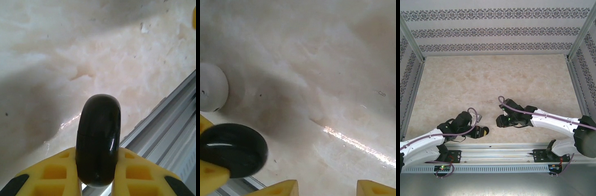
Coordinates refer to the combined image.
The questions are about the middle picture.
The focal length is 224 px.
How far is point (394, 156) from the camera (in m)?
0.158
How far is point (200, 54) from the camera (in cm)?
23.8
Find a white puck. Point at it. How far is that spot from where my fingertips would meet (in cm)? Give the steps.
Where the fingertips would meet: pixel (328, 190), depth ≈ 9.3 cm
White puck: pixel (208, 86), depth ≈ 20.9 cm
Forward = object depth - fingertip depth = 20.9 - 9.3 = 11.6 cm
Right of the fingertips ≈ -11.2 cm
Down from the fingertips ≈ -5.4 cm
Total distance = √(forward² + right² + down²) = √(11.6² + (-11.2)² + (-5.4)²) = 17.0 cm
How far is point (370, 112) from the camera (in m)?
0.162
